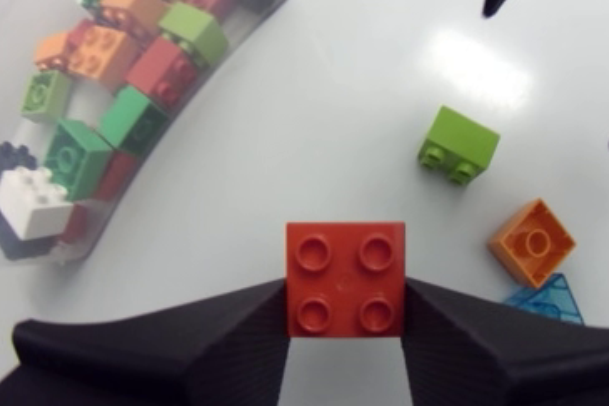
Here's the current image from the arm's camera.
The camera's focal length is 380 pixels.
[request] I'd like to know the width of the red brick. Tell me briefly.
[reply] Maybe 3.1 cm.
